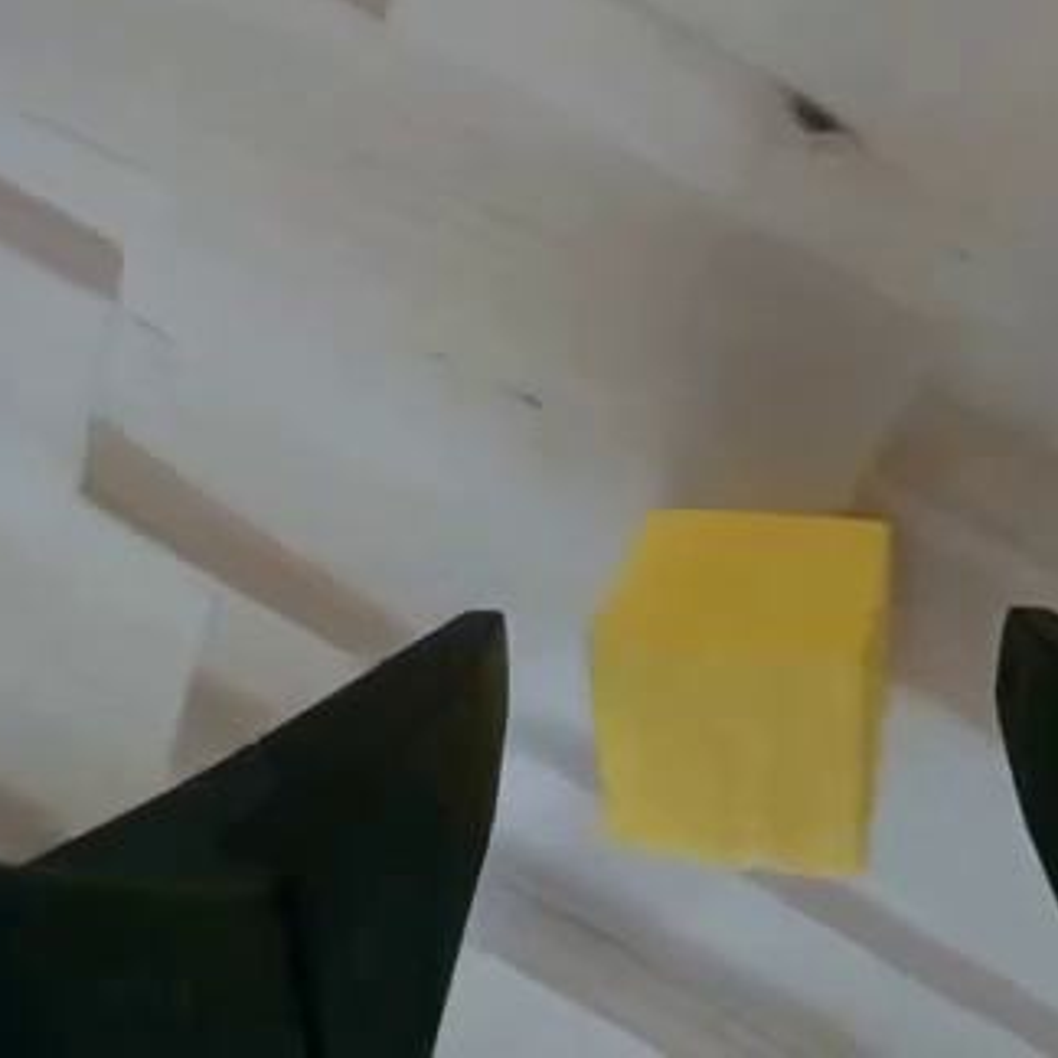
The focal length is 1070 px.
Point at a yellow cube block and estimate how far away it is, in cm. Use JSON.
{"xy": [736, 648], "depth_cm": 10.3}
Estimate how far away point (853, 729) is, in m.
0.102
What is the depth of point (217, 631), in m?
0.167
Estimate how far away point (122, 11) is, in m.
0.126
